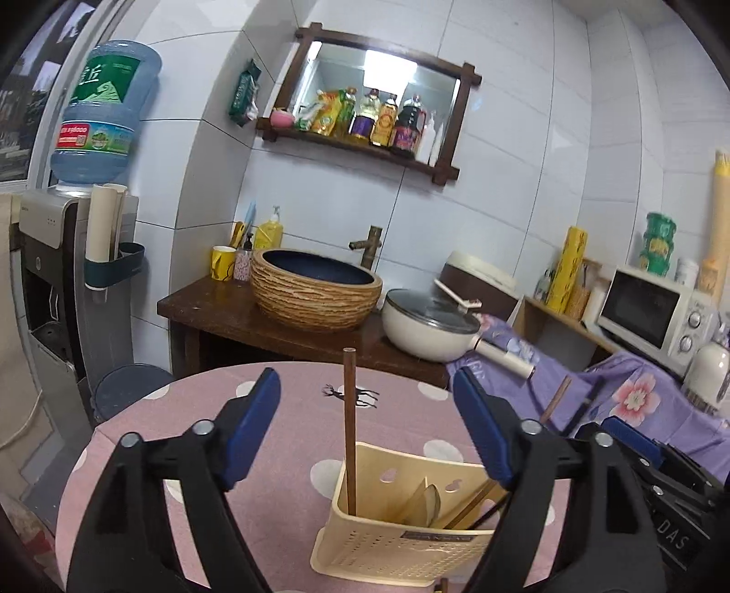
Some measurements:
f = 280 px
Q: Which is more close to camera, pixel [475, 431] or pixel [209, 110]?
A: It's pixel [475, 431].
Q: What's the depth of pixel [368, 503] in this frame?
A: I'd say 204 mm.
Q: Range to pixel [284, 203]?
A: Approximately 985 mm.
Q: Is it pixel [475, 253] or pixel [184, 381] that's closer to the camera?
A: I'd say pixel [184, 381].
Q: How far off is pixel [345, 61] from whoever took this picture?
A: Pixel [345, 61] sits about 843 mm away.
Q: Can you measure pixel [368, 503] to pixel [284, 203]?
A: Somewhere around 994 mm.
